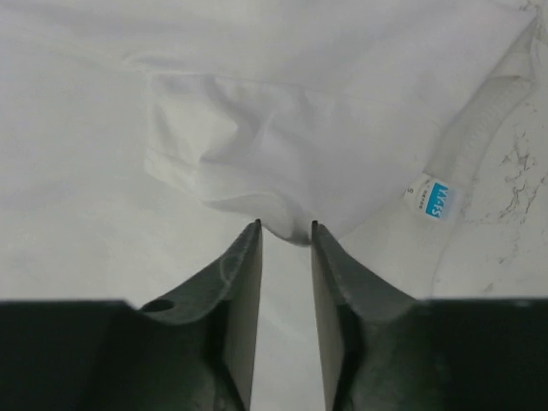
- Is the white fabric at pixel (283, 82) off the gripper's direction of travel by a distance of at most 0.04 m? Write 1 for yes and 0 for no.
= 1
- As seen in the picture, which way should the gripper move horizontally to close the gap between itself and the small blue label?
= right
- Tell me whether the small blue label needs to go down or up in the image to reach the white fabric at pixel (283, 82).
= up
